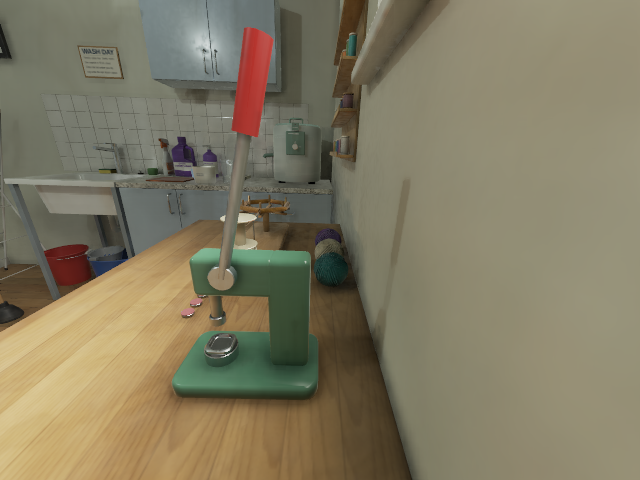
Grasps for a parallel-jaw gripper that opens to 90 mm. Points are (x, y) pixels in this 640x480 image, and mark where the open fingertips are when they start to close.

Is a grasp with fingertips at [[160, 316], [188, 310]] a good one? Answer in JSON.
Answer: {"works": false, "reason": "slips"}

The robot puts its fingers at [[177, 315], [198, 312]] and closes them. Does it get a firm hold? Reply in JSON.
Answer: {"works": true}

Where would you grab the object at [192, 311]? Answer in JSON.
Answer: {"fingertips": [[173, 319], [201, 311]]}

